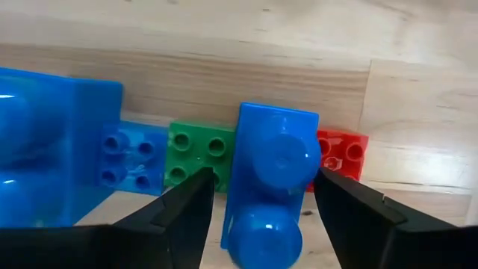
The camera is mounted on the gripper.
### how should the end effector move to reach the big blue brick at pixel <52, 156>, relative to itself
Give it in centimetres.
left: 8.4, then up: 1.6, then back: 1.2

### How far is the blue two-stud block at pixel <273, 175> from where the fingertips are in centimetres? Leave out the unit.
2.6

